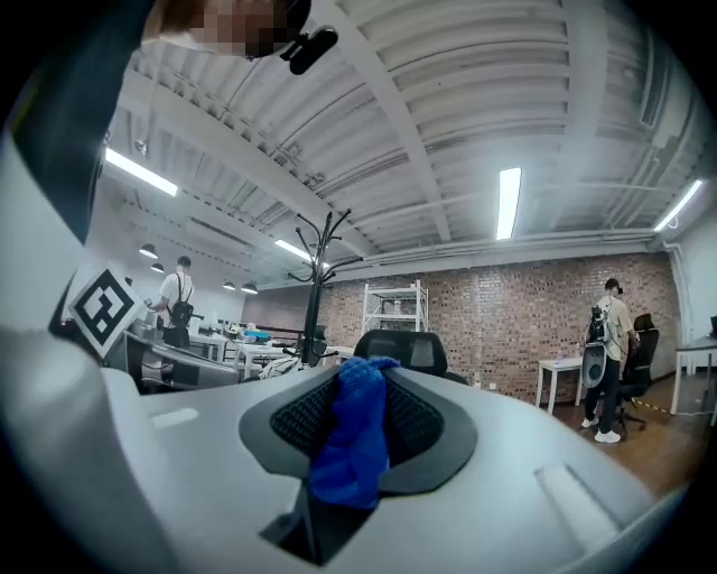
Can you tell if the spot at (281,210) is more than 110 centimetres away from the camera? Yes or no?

Yes.

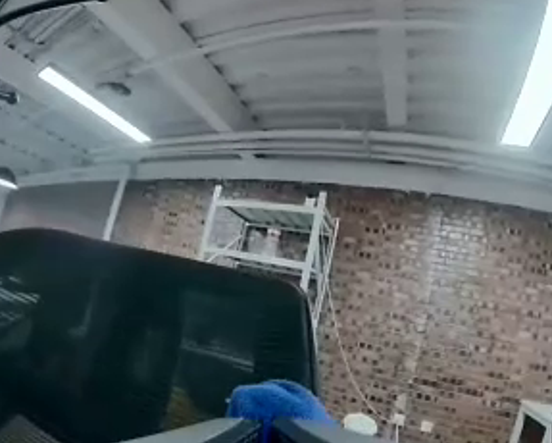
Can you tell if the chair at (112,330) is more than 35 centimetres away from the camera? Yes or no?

No.

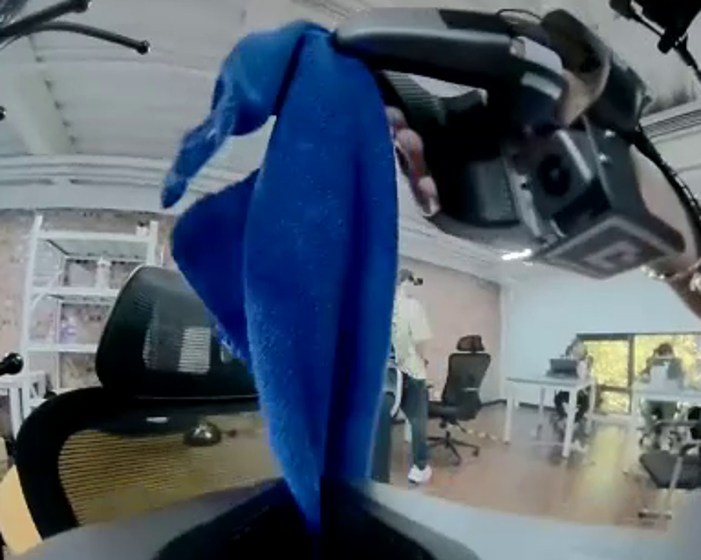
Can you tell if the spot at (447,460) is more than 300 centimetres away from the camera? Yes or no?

No.

